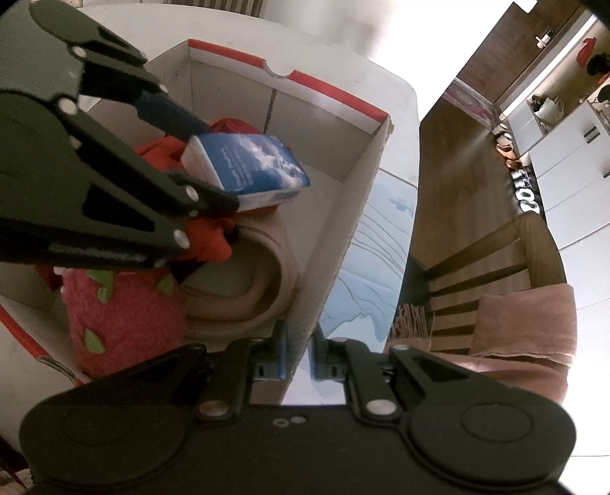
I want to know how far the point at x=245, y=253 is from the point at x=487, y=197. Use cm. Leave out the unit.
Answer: 184.5
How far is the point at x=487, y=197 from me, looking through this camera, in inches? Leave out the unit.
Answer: 60.5
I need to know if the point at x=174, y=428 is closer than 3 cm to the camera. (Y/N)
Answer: N
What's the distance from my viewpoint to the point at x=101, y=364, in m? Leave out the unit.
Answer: 0.114
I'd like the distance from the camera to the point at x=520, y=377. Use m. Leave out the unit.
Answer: 0.303
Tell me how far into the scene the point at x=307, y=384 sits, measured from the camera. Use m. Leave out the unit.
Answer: 0.221
